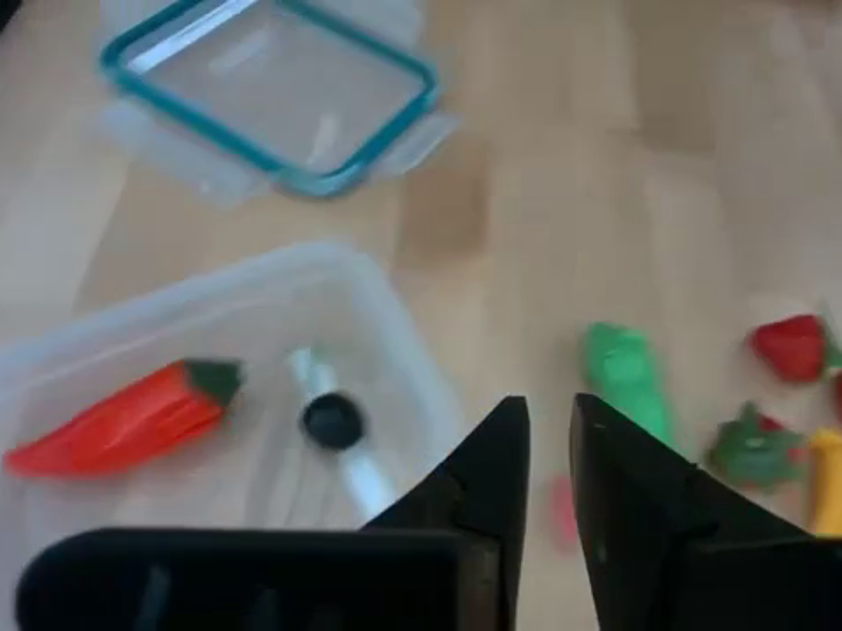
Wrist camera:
will need to grip the red pepper at 116,418, how wide is it A grasp on the red pepper at 116,418 requires a jaw opening of about 0.028 m.
Please tell me the depth of the red pepper at 116,418 as seen from the camera. The range from the camera to the red pepper at 116,418 is 0.209 m.
